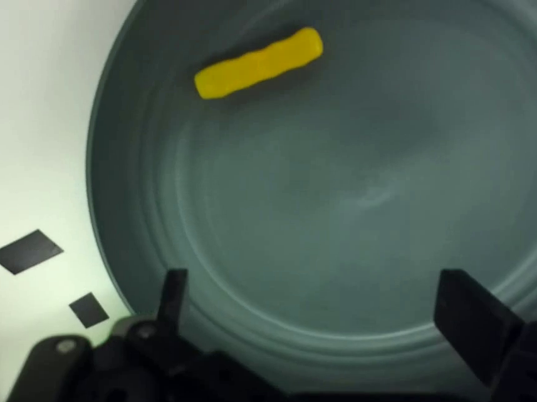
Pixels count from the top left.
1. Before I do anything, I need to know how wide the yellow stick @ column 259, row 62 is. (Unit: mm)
The breadth of the yellow stick @ column 259, row 62 is about 12 mm.
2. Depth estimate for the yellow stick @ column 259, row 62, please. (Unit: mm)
The camera is separated from the yellow stick @ column 259, row 62 by 189 mm.
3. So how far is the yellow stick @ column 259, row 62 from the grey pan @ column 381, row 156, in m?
The distance from the yellow stick @ column 259, row 62 to the grey pan @ column 381, row 156 is 0.073 m.
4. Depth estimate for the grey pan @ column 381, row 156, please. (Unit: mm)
In camera coordinates, the grey pan @ column 381, row 156 has a depth of 215 mm.
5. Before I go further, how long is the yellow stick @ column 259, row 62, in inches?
In real life, the yellow stick @ column 259, row 62 is about 2.1 in long.
